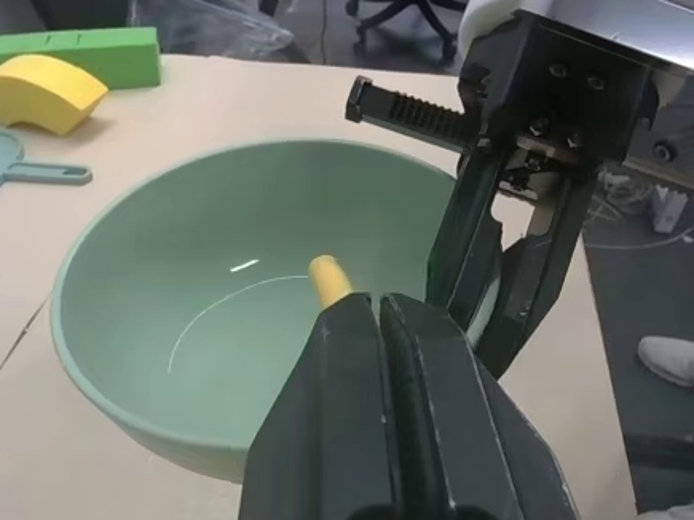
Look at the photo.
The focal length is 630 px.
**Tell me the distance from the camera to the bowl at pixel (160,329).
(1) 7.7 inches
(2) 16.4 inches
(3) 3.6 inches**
(1) 7.7 inches

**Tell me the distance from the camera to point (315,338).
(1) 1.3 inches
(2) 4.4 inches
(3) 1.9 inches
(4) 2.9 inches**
(4) 2.9 inches

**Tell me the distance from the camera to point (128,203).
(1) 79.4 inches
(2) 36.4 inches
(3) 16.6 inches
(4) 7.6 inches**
(4) 7.6 inches

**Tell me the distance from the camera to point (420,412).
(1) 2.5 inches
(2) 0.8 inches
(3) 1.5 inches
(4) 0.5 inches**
(1) 2.5 inches

